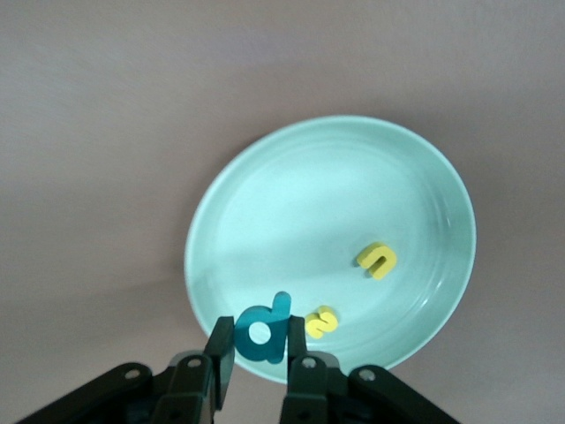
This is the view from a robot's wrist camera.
From the camera, how far is the point at (191, 98) (cm)?
=> 21 centimetres
Can you tell how far the point at (282, 352) is from the camera (cm)?
=> 15 centimetres
Guess how far the point at (516, 80) is from the lens. In cm, please.
=> 23 centimetres
Depth reading at the point at (481, 58) (cm)?
=> 22 centimetres
